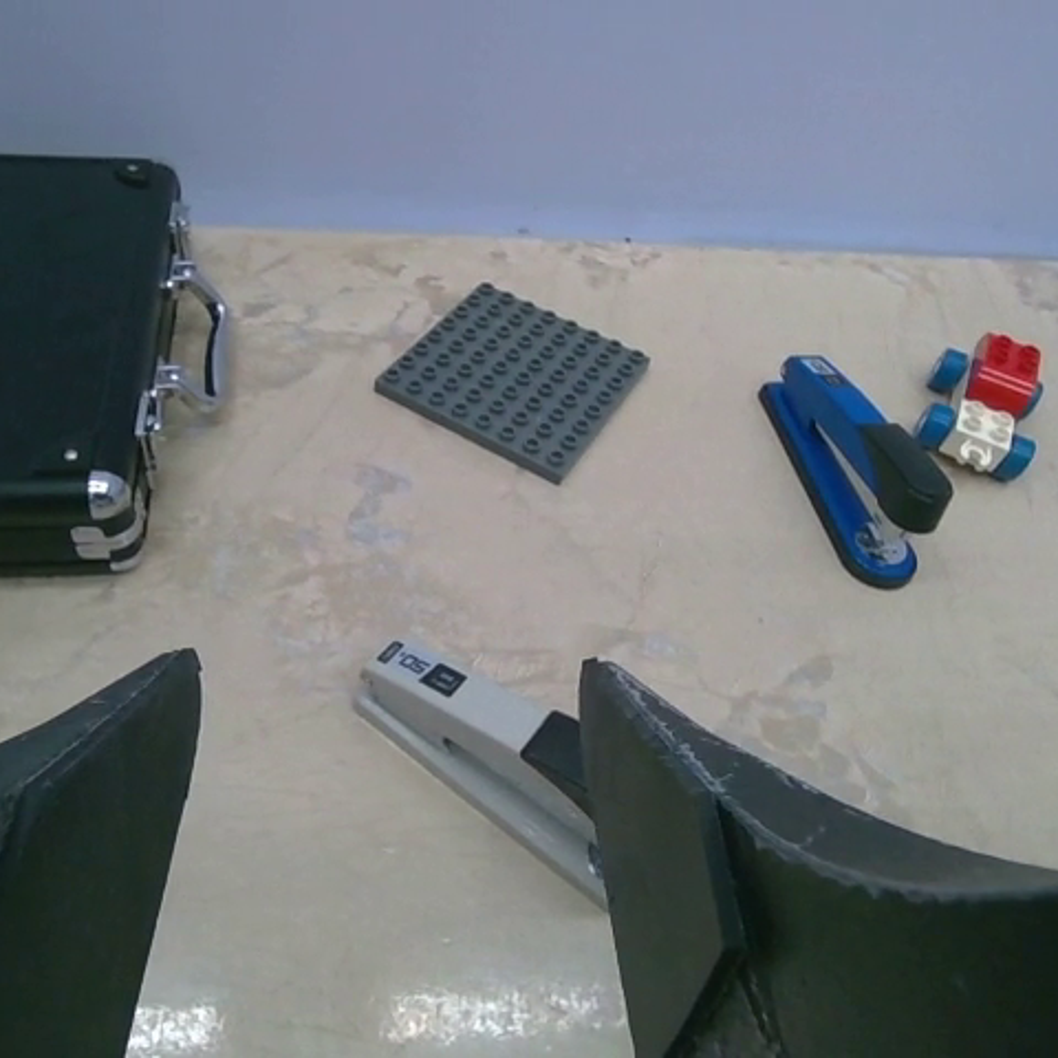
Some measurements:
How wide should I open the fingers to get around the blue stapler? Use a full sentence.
Measured across, the blue stapler comes to 60 mm.

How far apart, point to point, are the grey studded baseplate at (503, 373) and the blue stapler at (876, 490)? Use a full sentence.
The actual distance between the grey studded baseplate at (503, 373) and the blue stapler at (876, 490) is close to 219 mm.

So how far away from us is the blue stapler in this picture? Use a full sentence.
In this image, the depth of the blue stapler is roughly 445 mm.

